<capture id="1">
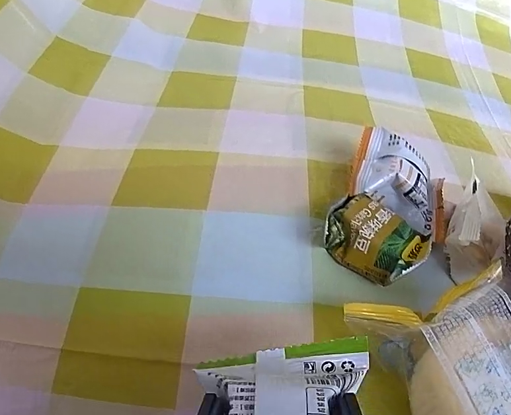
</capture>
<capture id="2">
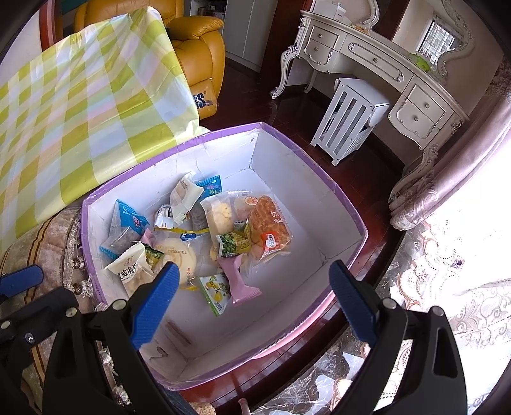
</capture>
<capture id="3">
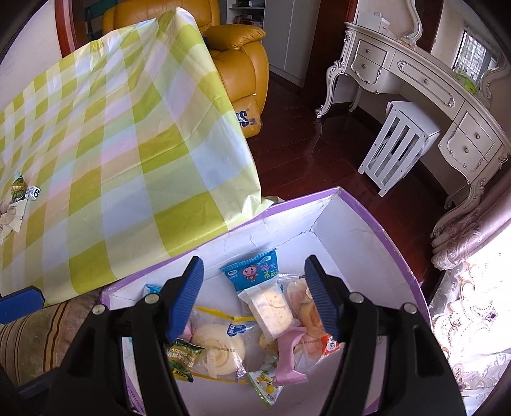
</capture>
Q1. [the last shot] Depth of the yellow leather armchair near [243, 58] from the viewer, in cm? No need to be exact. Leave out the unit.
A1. 76

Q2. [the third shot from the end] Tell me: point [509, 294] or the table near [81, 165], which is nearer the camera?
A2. point [509, 294]

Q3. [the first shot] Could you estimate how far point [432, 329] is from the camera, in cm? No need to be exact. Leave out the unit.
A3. 13

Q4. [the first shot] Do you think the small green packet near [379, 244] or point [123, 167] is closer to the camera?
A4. small green packet near [379, 244]

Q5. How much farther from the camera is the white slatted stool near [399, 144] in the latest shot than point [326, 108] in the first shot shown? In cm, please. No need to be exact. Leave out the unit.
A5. 40

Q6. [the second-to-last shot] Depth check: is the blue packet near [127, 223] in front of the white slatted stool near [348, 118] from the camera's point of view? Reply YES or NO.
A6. YES

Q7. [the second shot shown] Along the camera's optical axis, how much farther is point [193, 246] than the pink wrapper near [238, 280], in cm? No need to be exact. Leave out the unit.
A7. 4

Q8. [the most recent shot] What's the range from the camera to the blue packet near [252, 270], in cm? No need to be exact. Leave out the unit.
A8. 24

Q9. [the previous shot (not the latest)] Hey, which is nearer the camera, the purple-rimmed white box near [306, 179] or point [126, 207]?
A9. point [126, 207]

